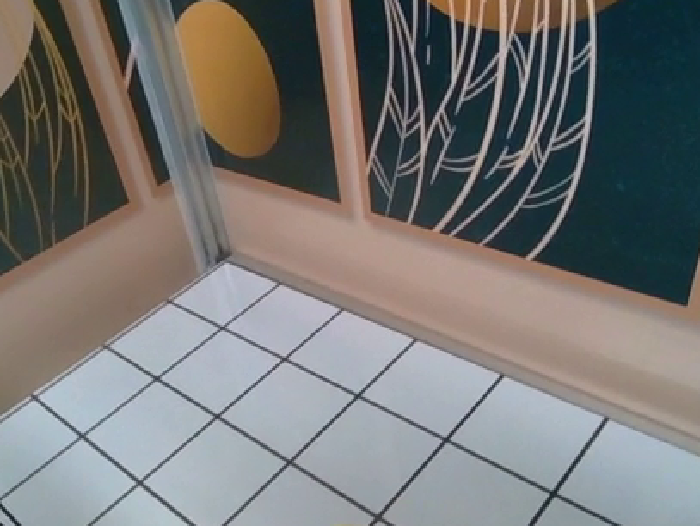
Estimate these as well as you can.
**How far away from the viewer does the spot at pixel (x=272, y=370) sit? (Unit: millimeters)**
705mm

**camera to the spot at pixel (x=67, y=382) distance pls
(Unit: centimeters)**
72.4cm

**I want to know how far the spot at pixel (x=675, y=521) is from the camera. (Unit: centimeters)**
51.9cm

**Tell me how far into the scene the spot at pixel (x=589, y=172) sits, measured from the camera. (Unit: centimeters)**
55.0cm

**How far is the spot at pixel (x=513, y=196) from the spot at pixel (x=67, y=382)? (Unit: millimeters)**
505mm

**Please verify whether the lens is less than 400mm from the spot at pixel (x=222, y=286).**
nope

